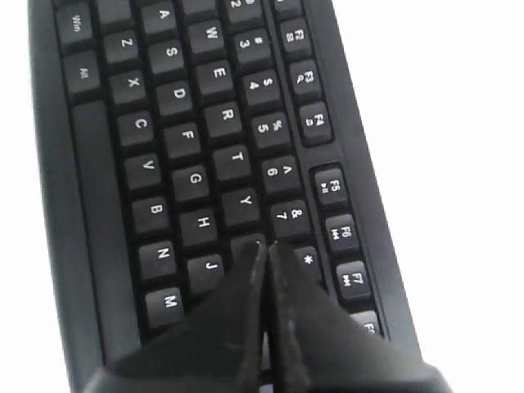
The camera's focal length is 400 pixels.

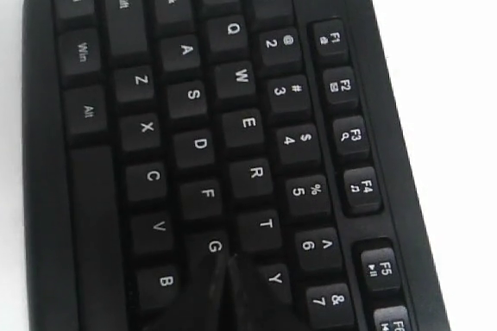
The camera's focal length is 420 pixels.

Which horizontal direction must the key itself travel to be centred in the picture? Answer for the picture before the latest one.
Right

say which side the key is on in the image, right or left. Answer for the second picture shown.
Right

